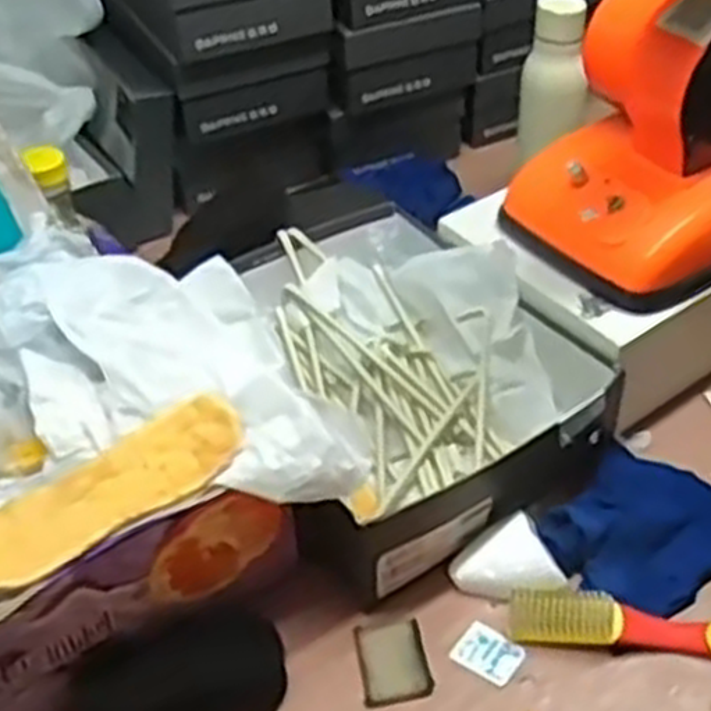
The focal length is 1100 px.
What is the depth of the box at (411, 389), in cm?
90.4
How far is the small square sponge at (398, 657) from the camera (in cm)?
75.8
